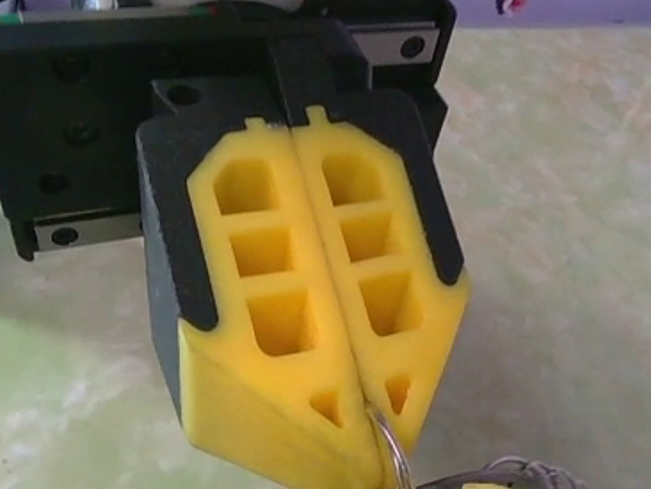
Input: Given 60cm, is pixel [482, 237] nearer the camera than that?
Output: Yes
Input: Tell me the distance from the viewpoint to pixel [388, 374]. [centimetres]
Output: ~11.1cm
Input: i need the depth for pixel [470, 383]
[centimetres]
Output: ~38.0cm
Input: Let me know the depth of pixel [237, 370]. [centimetres]
Output: ~10.4cm
Input: What's the z-distance of pixel [299, 143] from the camera in centimetres?
Output: ~12.3cm
Input: What's the distance from my viewpoint to pixel [232, 310] in centimetres?
Output: ~10.7cm
